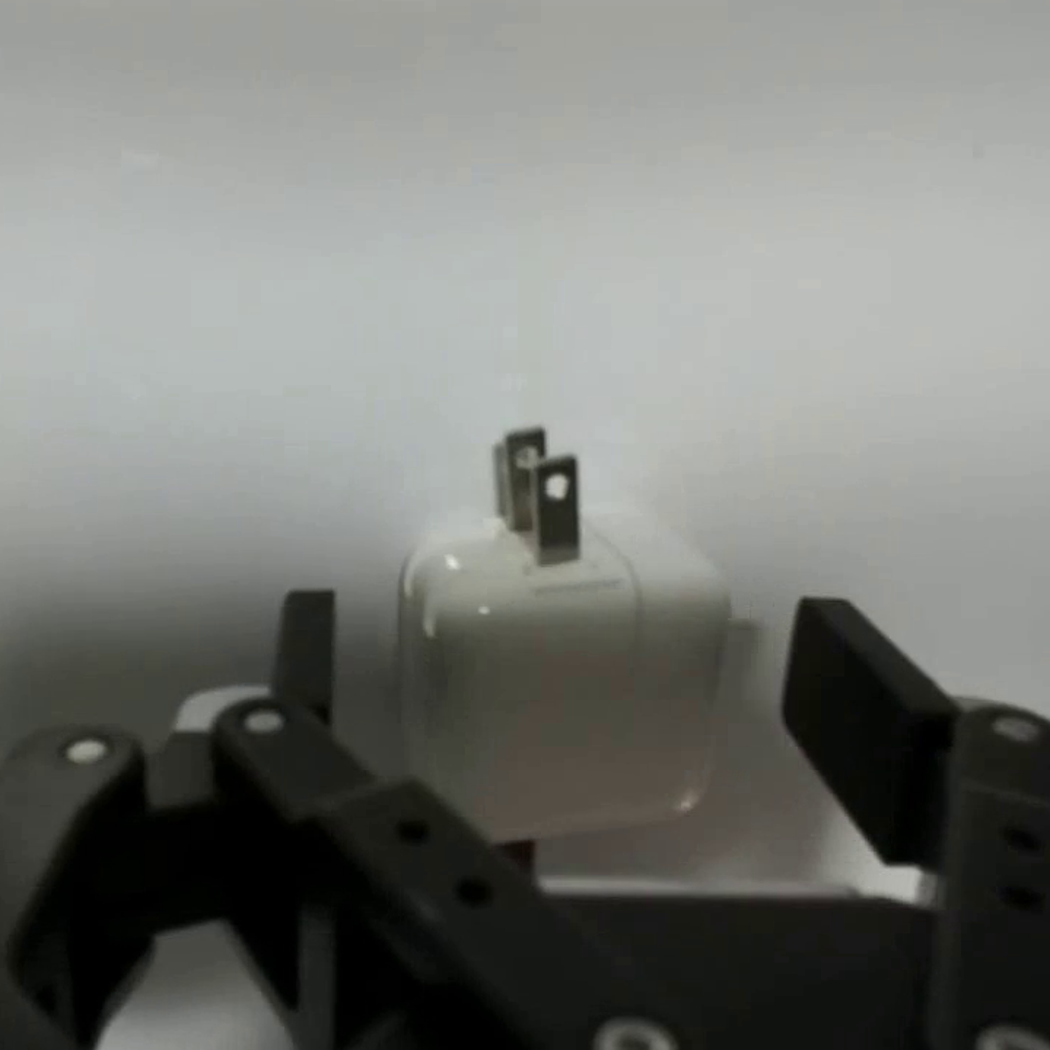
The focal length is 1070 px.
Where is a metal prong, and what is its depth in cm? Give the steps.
Location: (556, 476)
Endpoints: (549, 459), (564, 560)
Apparent span = √((564 − 549)² + (560 − 459)²) = 102 px
Real span ≈ 1.5 cm
Depth = focal length × real span ÷ apparent span = 1070 × 1.5 ÷ 102 = 15.7 cm
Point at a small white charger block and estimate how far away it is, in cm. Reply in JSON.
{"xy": [562, 610], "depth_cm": 15.0}
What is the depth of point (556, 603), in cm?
14.9
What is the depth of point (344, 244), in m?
0.158
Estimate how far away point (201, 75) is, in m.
0.145
